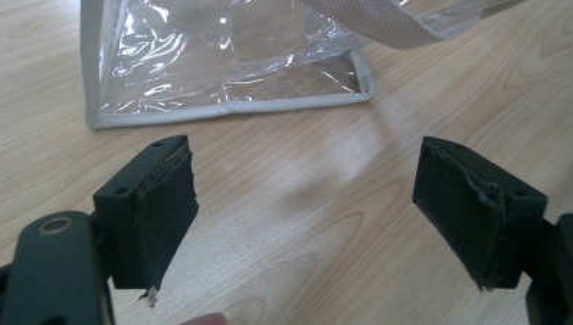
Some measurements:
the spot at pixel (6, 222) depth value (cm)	17
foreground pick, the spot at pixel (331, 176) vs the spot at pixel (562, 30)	spot at pixel (331, 176)
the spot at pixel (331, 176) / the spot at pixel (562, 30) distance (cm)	31
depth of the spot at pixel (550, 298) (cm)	6
